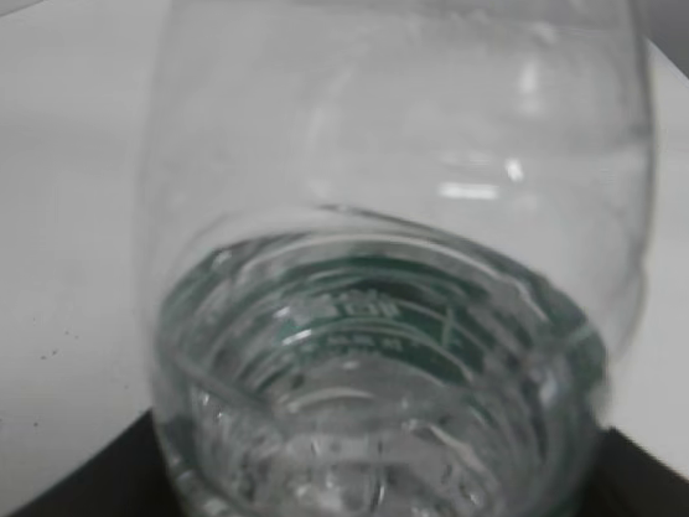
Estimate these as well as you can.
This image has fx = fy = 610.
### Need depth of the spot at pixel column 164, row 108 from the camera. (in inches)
14.7 inches

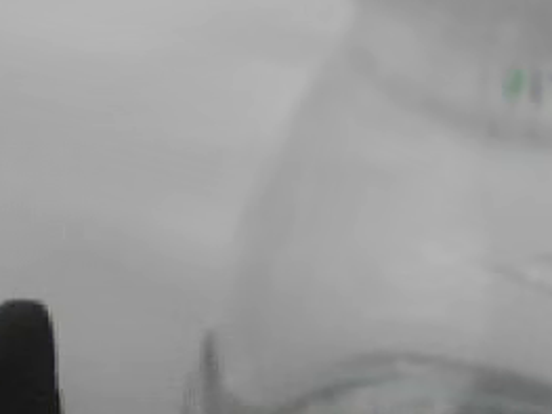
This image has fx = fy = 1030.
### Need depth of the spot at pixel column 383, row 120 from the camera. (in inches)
13.5 inches

